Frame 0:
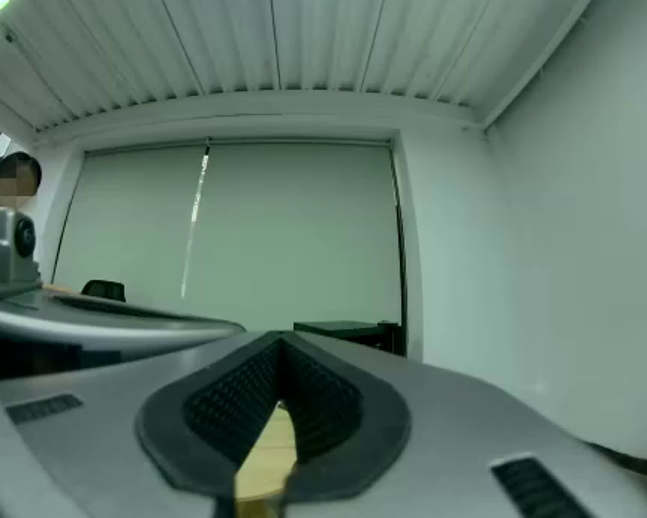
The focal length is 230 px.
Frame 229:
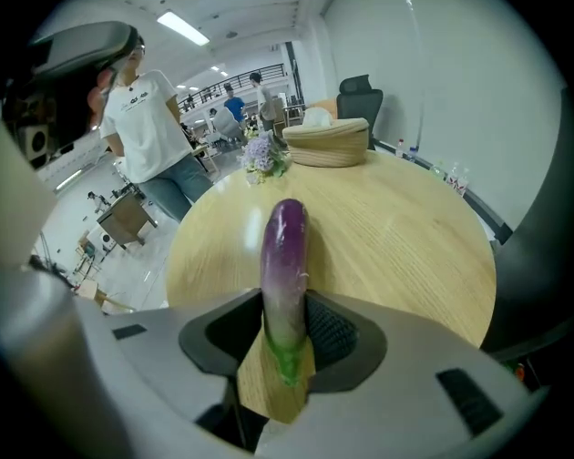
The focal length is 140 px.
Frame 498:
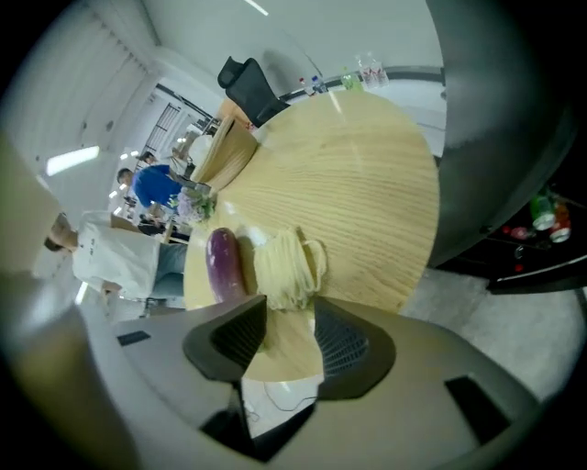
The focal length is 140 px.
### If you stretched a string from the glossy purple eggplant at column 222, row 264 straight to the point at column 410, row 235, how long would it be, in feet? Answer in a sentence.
That's roughly 0.6 feet.

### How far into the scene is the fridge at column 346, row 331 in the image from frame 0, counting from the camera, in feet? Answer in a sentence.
The depth is 3.4 feet.

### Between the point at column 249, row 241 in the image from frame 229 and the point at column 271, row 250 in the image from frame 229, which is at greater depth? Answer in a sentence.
It's the point at column 249, row 241 in the image from frame 229.

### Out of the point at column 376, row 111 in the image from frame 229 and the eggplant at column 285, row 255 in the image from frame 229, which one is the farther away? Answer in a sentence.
My answer is the point at column 376, row 111 in the image from frame 229.

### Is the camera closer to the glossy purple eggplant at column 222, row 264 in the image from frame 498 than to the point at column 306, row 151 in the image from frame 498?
Yes

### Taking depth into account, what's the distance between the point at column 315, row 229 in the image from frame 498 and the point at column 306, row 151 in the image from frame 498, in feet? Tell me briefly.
Around 0.4 feet.

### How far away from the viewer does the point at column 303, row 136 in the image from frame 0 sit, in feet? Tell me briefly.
Maybe 6.3 feet.

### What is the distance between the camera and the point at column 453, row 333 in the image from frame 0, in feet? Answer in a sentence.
It's 5.2 feet away.

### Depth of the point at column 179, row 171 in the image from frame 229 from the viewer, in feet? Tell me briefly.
Roughly 1.8 feet from the viewpoint.

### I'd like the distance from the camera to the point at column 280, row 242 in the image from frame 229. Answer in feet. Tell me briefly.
0.4 feet or so.

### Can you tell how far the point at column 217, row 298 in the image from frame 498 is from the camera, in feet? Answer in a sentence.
I'd say 0.5 feet.

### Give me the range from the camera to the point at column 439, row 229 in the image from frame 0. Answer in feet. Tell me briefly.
Around 5.6 feet.

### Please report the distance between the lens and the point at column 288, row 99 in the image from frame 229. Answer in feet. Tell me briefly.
Depth: 9.3 feet.

